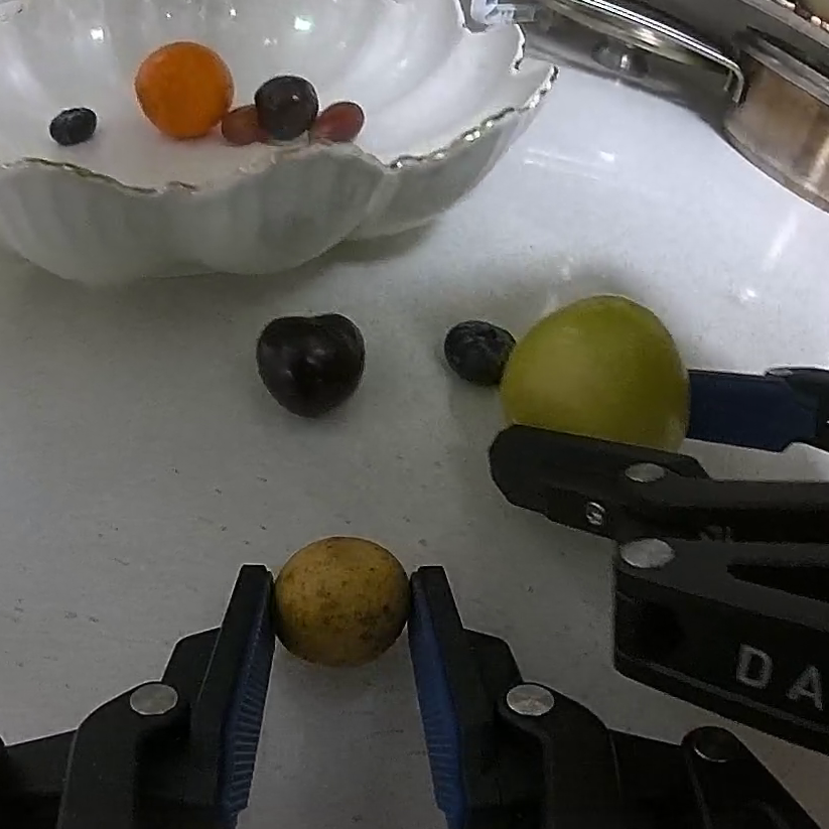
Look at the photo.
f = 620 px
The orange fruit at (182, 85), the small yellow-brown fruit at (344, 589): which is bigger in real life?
the orange fruit
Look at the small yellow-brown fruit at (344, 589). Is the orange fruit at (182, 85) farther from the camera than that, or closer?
farther
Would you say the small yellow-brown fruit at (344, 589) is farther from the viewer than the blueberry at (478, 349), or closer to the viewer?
closer
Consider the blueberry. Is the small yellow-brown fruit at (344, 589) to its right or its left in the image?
left
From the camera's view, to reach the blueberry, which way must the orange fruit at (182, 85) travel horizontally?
right
